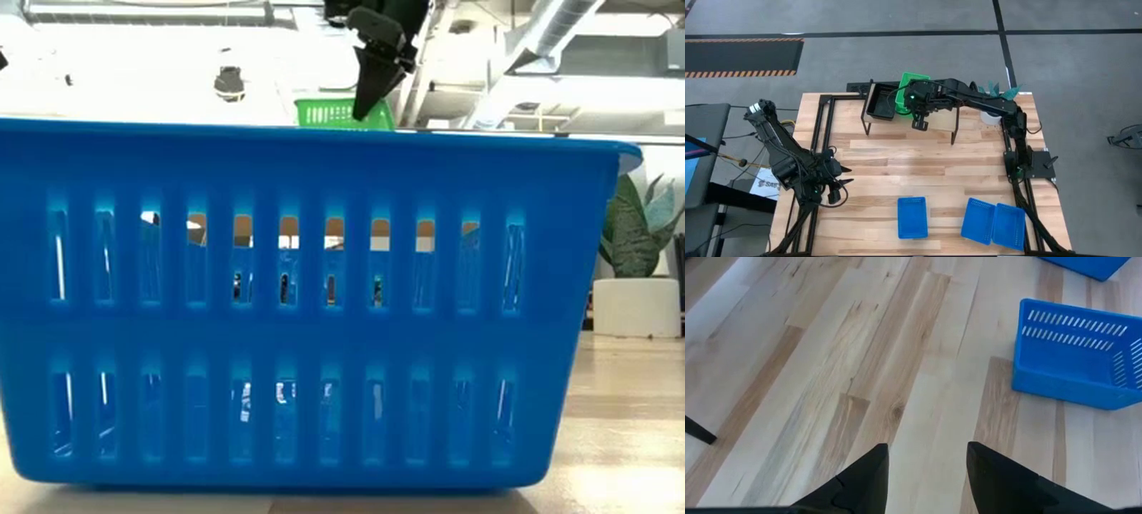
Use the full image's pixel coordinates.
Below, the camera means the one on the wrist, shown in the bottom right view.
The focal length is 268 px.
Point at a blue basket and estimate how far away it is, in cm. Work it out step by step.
Pixel: (1086, 356)
Edge pixels: (1083, 404), (1098, 311)
Size in pixels = √((1098 − 1083)² + (404 − 311)²) = 94 px
True size ≈ 11.9 cm
Depth = focal length × true size ÷ size in pixels = 268 × 11.9 ÷ 94 = 33.9 cm
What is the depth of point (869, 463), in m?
0.09
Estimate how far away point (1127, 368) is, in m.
0.33
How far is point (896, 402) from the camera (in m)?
0.34
